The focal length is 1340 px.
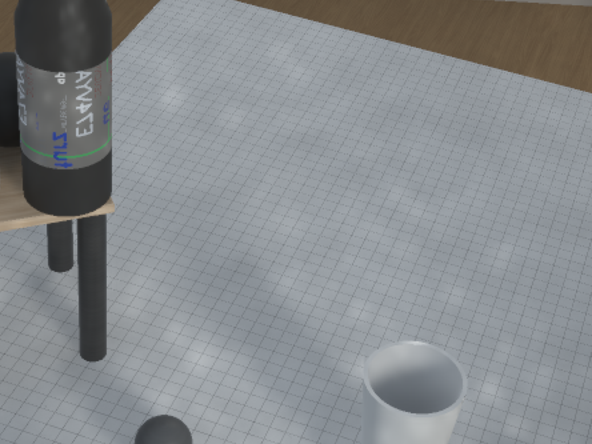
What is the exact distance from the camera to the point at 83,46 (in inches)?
32.29

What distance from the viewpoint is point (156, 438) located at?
907mm

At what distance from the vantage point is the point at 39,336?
1.023 meters

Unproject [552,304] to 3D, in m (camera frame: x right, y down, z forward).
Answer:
(0.211, 0.068, 1.098)

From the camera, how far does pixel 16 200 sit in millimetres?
909

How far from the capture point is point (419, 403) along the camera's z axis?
91.1 cm

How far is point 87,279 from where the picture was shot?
37.61 inches

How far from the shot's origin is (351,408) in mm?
992

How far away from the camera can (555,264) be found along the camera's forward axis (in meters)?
1.138

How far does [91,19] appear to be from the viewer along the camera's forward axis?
2.681ft

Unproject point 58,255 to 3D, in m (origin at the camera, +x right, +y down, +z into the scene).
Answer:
(-0.188, 0.026, 1.069)

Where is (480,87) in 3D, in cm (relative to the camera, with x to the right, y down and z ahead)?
(18.6, -13.6, 134.3)
